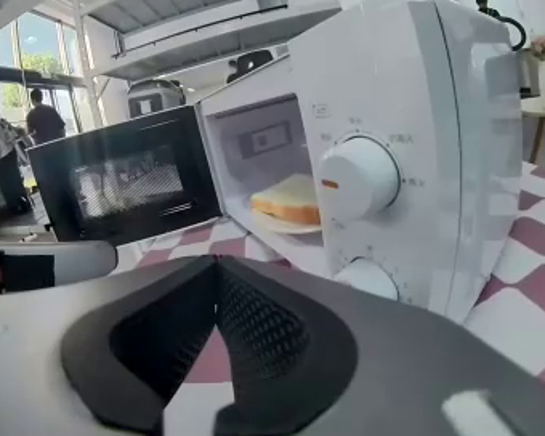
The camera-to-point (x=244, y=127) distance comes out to 0.468 meters.
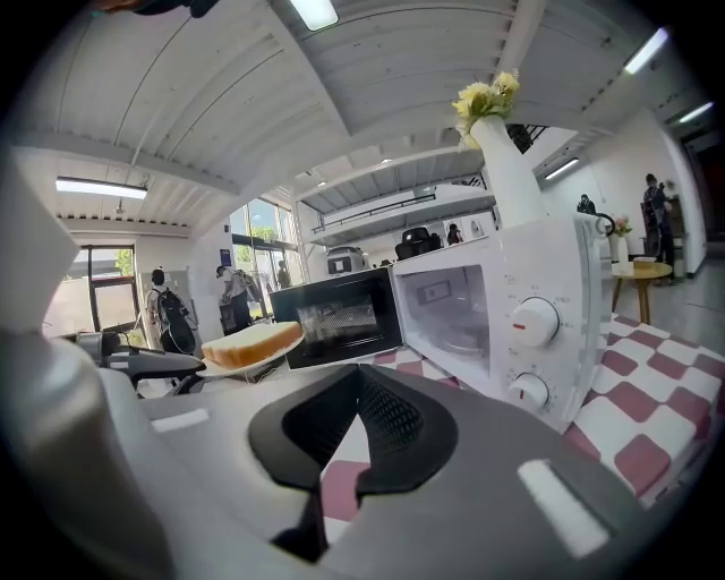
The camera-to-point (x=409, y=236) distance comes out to 1.749 meters.
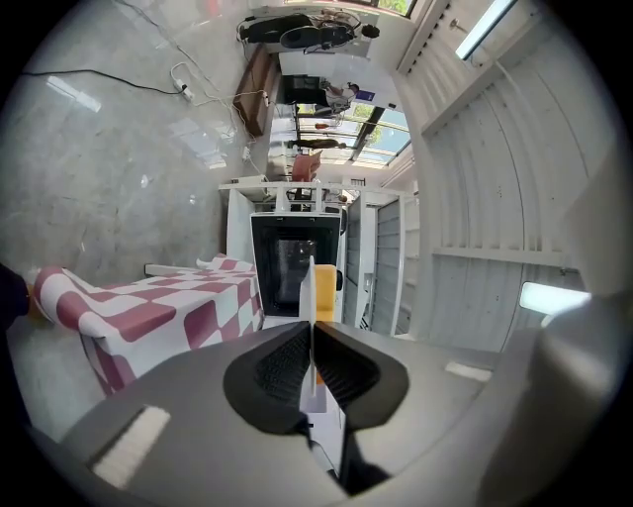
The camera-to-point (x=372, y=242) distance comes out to 2.029 meters.
